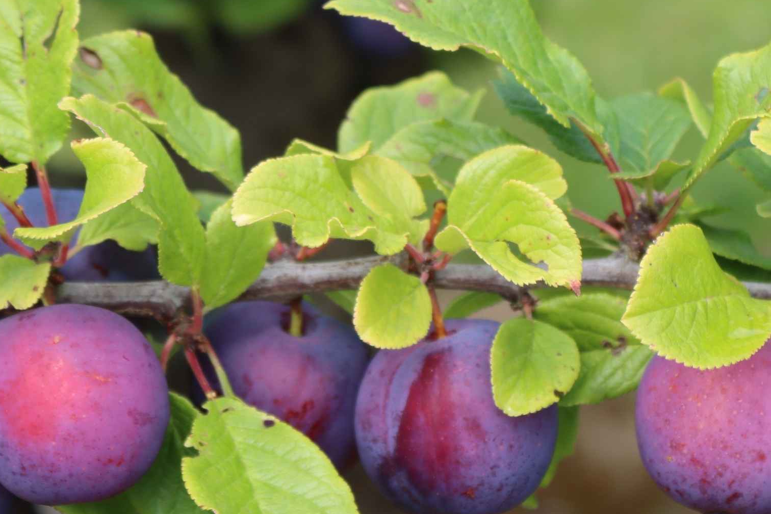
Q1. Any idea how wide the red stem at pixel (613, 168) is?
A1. Probably around 0.002 metres.

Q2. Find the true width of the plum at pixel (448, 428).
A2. 0.040 metres, roughly.

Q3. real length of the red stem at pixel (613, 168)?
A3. I'd say 0.021 metres.

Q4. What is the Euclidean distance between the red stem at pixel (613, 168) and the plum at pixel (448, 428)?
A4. About 0.064 metres.

